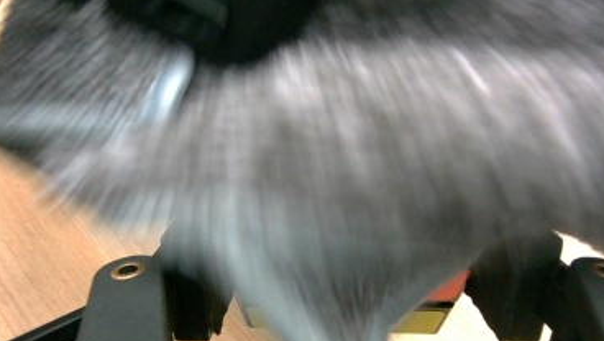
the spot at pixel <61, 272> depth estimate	15.9 cm.
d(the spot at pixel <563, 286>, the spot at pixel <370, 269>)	3.7 cm.
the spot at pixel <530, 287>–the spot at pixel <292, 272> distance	4.9 cm.
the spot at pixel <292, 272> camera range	7.7 cm.
